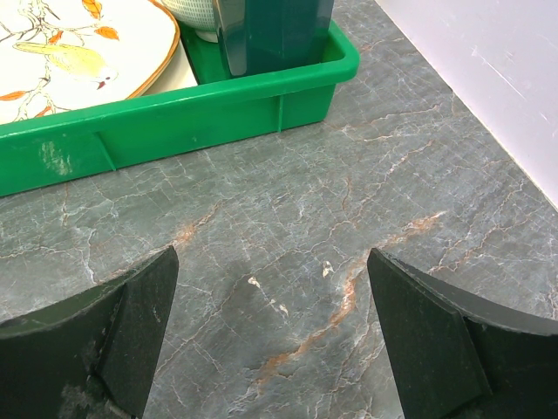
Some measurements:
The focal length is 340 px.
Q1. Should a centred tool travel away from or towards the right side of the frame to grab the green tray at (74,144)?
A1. away from

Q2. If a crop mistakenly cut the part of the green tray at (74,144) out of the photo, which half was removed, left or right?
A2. left

